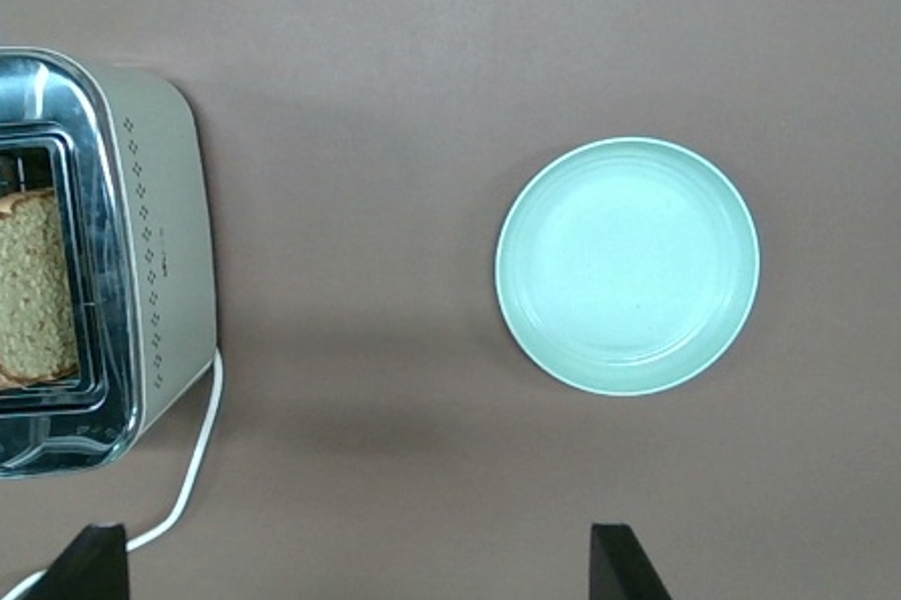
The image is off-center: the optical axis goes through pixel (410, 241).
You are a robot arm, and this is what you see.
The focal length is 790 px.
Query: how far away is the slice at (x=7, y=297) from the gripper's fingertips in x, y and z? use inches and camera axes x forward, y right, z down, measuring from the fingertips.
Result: [10.1, -8.2, -1.2]
